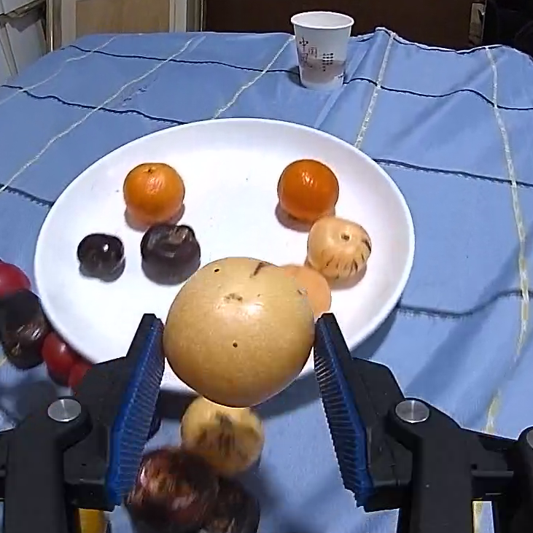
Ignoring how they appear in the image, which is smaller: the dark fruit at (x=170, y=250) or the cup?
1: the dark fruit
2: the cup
1: the dark fruit

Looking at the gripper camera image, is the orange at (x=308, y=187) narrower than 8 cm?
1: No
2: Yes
2: Yes

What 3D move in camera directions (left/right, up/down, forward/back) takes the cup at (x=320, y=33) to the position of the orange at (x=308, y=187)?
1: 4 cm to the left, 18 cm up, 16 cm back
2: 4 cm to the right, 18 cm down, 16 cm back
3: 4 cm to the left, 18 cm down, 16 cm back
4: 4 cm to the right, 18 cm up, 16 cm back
3: 4 cm to the left, 18 cm down, 16 cm back

